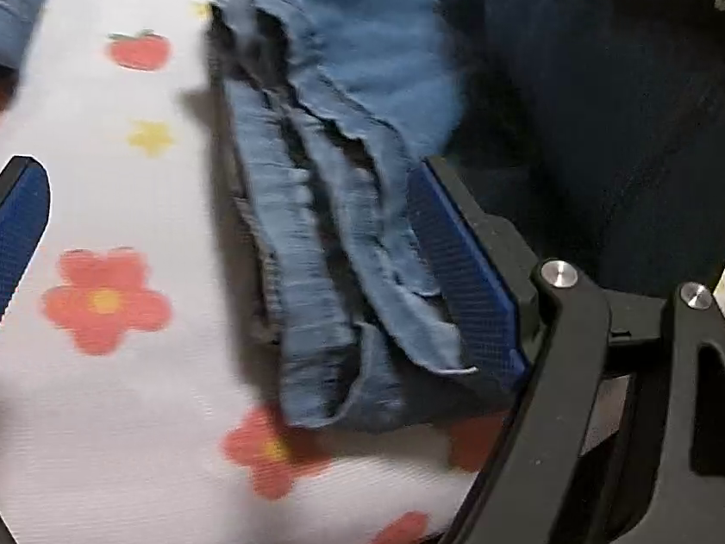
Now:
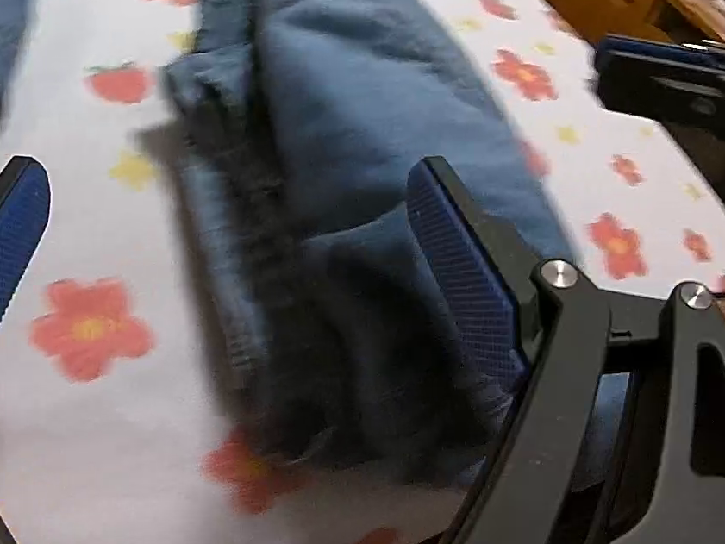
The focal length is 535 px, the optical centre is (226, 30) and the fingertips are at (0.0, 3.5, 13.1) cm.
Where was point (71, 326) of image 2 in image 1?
[82, 298]
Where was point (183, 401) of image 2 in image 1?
[200, 377]
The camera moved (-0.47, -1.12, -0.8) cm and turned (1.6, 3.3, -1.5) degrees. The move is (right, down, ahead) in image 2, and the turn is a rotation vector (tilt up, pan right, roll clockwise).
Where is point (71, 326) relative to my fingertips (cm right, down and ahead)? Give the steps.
In image 1: (82, 298)
Lens distortion: too large to triangulate
Depth by eye ≈ 16.5 cm
Right of the camera ≈ -5.6 cm
Down from the camera ≈ 10.6 cm
From the fingertips = (right, down, depth) - fingertips = (-5.6, 10.6, 16.5) - (0.0, 3.5, 13.1) = (-5.6, 7.1, 3.4) cm
Between the fingers? no
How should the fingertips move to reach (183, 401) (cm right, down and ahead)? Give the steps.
In image 1: (200, 377)
Lens distortion: too large to triangulate
Depth by eye ≈ 15.0 cm
Right of the camera ≈ -1.5 cm
Down from the camera ≈ 12.7 cm
From the fingertips = (right, down, depth) - fingertips = (-1.5, 12.7, 15.0) - (0.0, 3.5, 13.1) = (-1.5, 9.2, 1.9) cm
Between the fingers? no
